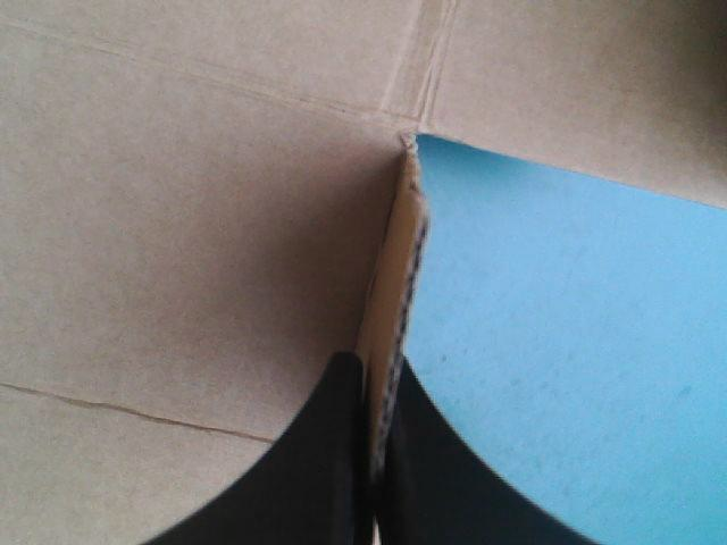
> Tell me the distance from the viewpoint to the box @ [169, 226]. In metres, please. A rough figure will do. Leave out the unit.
0.20
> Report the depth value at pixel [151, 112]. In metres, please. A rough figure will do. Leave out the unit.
0.19
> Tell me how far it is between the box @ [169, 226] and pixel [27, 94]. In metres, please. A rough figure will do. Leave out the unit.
0.06
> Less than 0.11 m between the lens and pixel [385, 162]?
No.
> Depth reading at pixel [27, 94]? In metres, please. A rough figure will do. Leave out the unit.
0.18
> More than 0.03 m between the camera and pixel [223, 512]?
Yes.
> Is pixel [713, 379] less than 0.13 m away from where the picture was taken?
No.
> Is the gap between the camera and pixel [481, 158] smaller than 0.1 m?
No.
